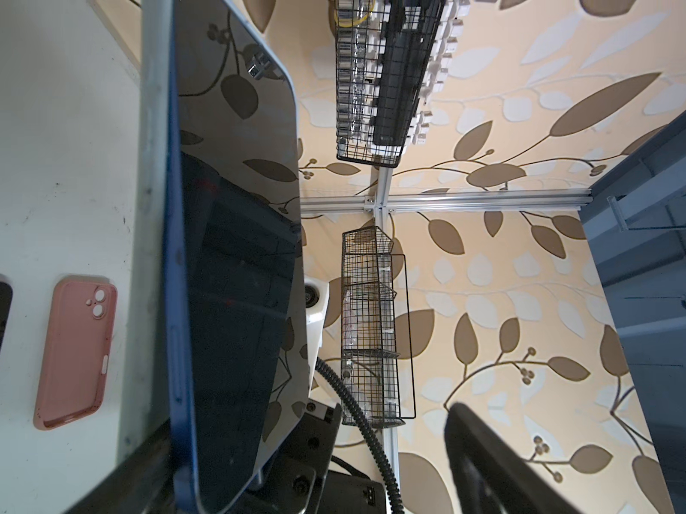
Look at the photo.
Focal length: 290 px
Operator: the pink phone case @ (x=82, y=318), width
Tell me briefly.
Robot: The real width of the pink phone case @ (x=82, y=318) is roughly 7.5 cm.
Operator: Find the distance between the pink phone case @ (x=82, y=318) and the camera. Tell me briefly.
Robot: In this image, the depth of the pink phone case @ (x=82, y=318) is roughly 34.9 cm.
